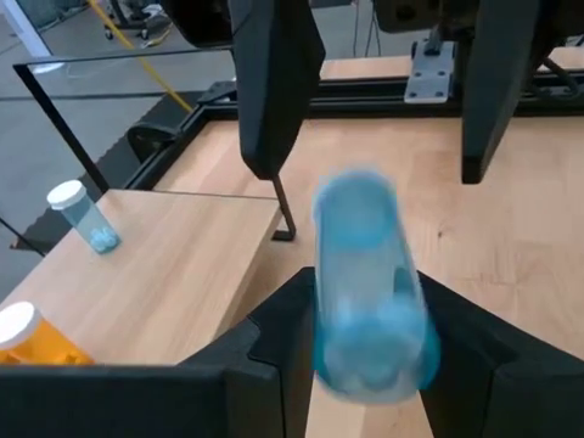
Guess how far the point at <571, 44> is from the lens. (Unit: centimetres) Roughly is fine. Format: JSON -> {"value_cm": 50}
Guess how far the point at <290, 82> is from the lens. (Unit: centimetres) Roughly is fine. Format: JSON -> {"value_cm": 10}
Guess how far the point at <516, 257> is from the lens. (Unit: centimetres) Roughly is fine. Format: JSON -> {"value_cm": 30}
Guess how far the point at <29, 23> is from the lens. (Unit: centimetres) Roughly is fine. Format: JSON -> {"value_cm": 363}
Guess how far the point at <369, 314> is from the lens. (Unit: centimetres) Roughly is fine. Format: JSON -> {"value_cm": 7}
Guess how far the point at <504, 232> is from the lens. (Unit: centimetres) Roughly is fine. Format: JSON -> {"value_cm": 32}
